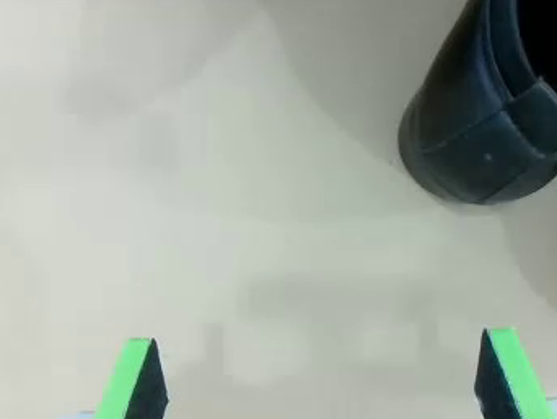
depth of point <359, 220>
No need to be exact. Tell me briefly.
It's about 0.26 m away.
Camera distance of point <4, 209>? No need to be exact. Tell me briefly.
About 0.25 m.
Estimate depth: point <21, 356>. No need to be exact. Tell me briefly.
0.24 m.
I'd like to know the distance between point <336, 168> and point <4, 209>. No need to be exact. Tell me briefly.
Somewhere around 0.15 m.
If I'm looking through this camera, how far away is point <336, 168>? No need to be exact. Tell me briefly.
Roughly 0.26 m.
